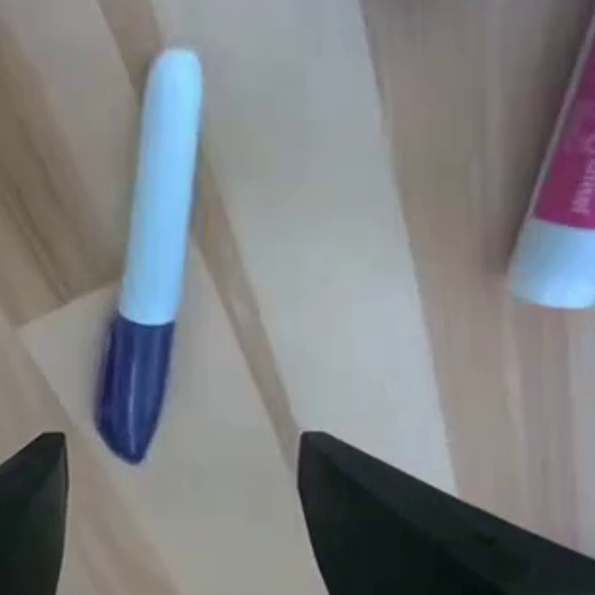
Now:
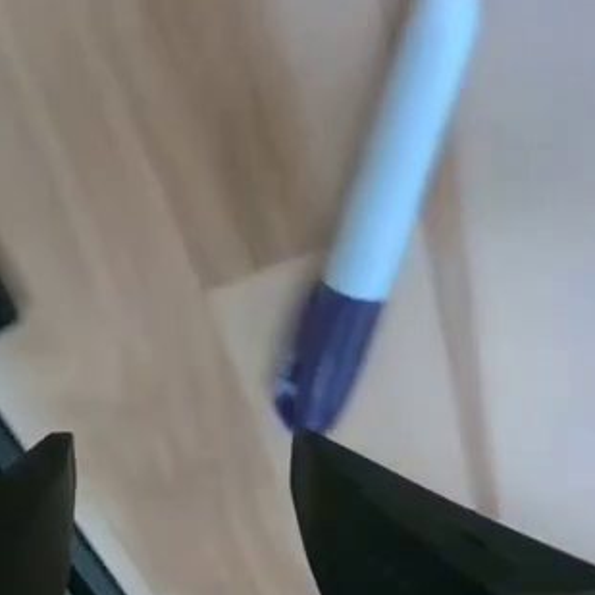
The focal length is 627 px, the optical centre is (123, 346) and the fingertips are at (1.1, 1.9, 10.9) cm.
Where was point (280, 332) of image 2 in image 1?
[94, 359]
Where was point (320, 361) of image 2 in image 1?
[129, 385]
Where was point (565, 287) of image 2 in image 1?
[335, 294]
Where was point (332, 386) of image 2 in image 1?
[143, 408]
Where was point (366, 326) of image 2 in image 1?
[163, 349]
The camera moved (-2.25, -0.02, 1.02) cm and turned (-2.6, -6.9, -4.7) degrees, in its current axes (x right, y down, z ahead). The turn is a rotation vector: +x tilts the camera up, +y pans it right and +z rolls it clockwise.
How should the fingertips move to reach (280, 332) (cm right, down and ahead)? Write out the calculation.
In image 1: (94, 359)
Lens distortion: small
Without the rotation = (94, 359) rotated by (2.6, 6.9, 4.7) degrees = (170, 331)
Parallax in x = 170 - 280 = -110 px
Pixels from centre = 170 - 123 = 47 px
Depth = (focal length * move right - pixels from centre * move ahead) / parallax = (627 * (-2.25) - 47 * 1.02) / (-110) = (-1410.75 - 47.94) / (-110) = -1458.69 / (-110) = 13.3 cm
Right of the camera = (x - centre x) * depth / focal length = (280 - 123) * 13.3 / 627 = 3.3 cm
Down from the camera = (y - centre y) * depth / focal length = (332 - 346) * 13.3 / 627 = -0.3 cm
Offset = (right, down, depth) - fingertips = (3.3, -0.3, 13.3) - (1.1, 1.9, 10.9) = (2.2, -2.2, 2.4) cm
Would the fingertips close on that exact spot? no
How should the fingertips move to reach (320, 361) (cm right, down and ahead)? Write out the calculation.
In image 1: (129, 385)
Lens distortion: small
Without the rotation = (129, 385) rotated by (2.6, 6.9, 4.7) degrees = (203, 360)
Parallax in x = 203 - 320 = -117 px
Pixels from centre = 203 - 123 = 80 px
Depth = (focal length * move right - pixels from centre * move ahead) / parallax = (627 * (-2.25) - 80 * 1.02) / (-117) = (-1410.75 - 81.6) / (-117) = -1492.35 / (-117) = 12.8 cm
Right of the camera = (x - centre x) * depth / focal length = (320 - 123) * 12.8 / 627 = 4.0 cm
Down from the camera = (y - centre y) * depth / focal length = (361 - 346) * 12.8 / 627 = 0.3 cm
Offset = (right, down, depth) - fingertips = (4.0, 0.3, 12.8) - (1.1, 1.9, 10.9) = (2.9, -1.6, 1.9) cm
Would the fingertips close on that exact spot? no
